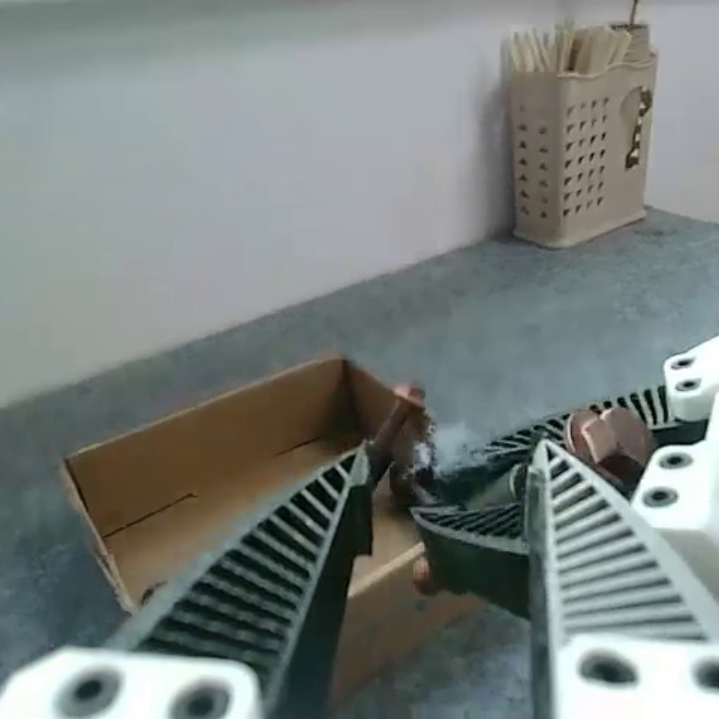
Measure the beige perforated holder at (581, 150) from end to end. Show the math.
Physical span: about 17.9 cm
Edge pixels: (582, 75), (589, 237)
Span in pixels = sqrt((589 - 582)^2 + (237 - 75)^2) = 162 px
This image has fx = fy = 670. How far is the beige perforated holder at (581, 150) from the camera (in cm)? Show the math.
Distance from the camera = focal length * physical span / span in pixels = 670 * 17.9 / 162 = 74.0 cm
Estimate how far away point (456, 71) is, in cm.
69.2
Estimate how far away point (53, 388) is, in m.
0.58
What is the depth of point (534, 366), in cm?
54.5
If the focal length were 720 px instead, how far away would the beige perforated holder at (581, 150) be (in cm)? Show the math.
Distance from the camera = focal length * physical span / span in pixels = 720 * 17.9 / 162 = 79.6 cm
